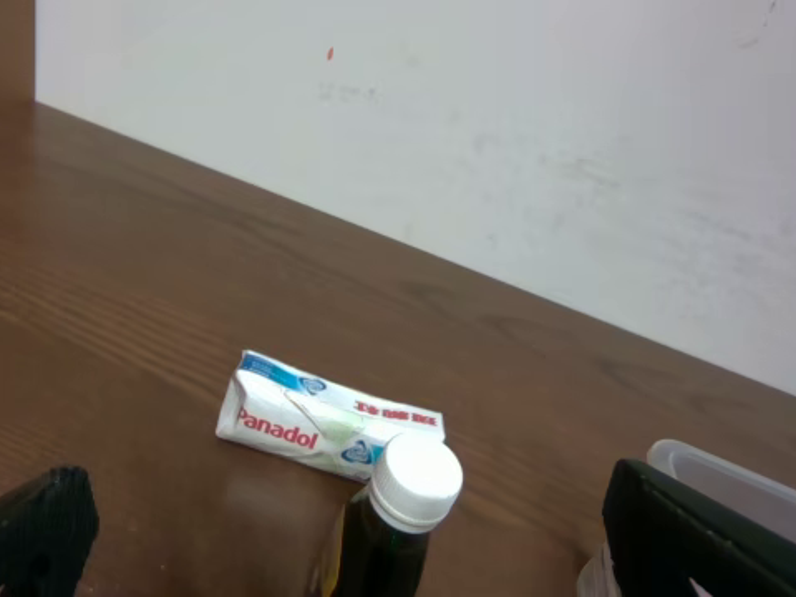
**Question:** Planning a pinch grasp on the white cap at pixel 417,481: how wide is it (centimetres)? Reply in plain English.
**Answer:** The white cap at pixel 417,481 is approximately 2.8 centimetres in width.

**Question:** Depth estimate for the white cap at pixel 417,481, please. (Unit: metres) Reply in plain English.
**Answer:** In camera coordinates, the white cap at pixel 417,481 has a depth of 0.182 metres.

